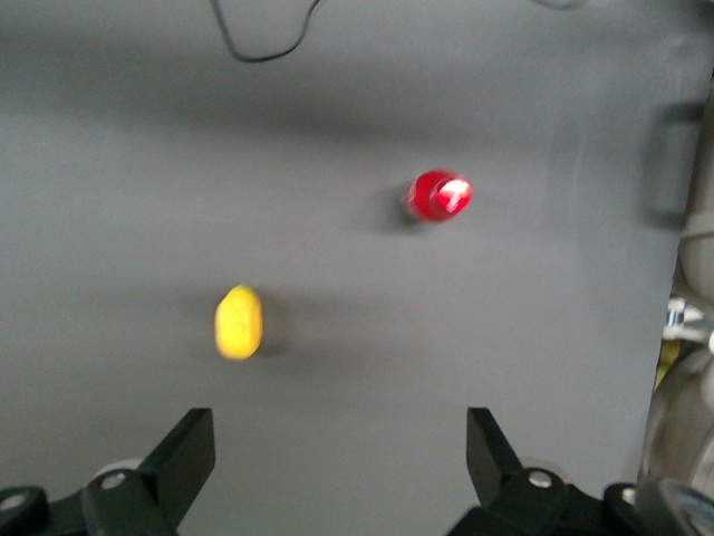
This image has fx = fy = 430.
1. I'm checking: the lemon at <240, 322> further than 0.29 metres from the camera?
yes
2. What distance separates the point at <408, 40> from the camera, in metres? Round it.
approx. 0.50 metres
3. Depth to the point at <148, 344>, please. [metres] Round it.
approx. 0.54 metres
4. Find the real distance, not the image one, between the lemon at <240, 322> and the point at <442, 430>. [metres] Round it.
approx. 0.30 metres
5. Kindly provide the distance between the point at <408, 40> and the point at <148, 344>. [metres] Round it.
approx. 0.49 metres
